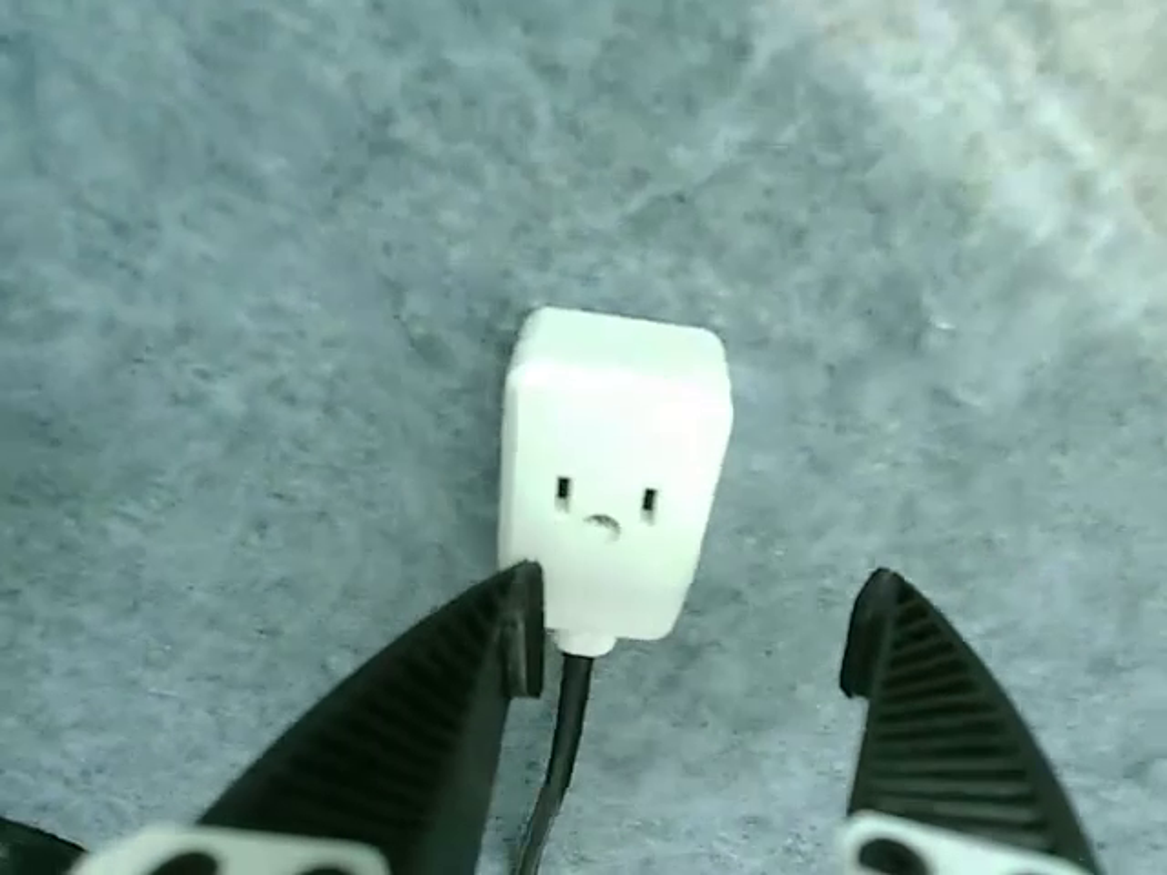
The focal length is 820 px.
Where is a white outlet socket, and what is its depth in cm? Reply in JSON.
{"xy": [617, 476], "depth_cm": 11.6}
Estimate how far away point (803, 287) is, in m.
0.12
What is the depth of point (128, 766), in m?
0.19
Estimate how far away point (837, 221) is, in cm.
11.2
